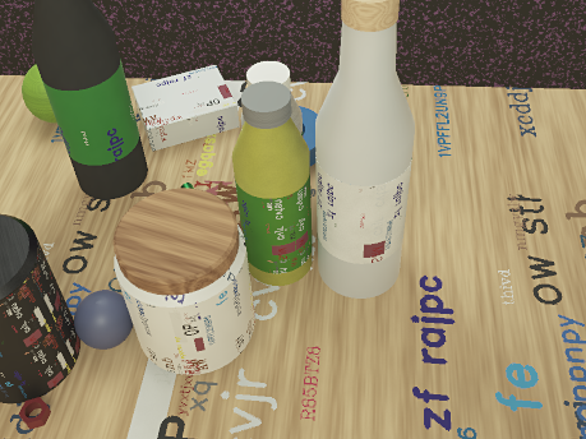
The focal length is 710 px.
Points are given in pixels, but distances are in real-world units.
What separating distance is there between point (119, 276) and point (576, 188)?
1.205ft

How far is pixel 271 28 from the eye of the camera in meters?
1.05

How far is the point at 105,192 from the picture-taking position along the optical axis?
58.0 centimetres

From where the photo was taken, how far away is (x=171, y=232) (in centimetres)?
42.4

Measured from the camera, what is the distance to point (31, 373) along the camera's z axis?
1.461ft

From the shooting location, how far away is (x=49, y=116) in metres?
0.63

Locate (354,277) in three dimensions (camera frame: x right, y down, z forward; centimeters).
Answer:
(4.2, 4.0, 49.5)

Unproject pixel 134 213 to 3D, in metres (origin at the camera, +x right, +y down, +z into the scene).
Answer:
(-0.098, -0.004, 0.435)

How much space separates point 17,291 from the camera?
39.8 centimetres

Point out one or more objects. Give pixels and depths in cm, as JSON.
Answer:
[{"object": "jar", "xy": [185, 280], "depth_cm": 40.2}, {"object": "bottle", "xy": [364, 147], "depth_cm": 40.6}, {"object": "box", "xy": [185, 107], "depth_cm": 62.0}]

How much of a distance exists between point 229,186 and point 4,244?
8.54 inches

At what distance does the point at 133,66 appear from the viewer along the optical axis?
3.718ft

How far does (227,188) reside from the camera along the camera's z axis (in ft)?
1.94

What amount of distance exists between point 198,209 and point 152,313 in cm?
6.8
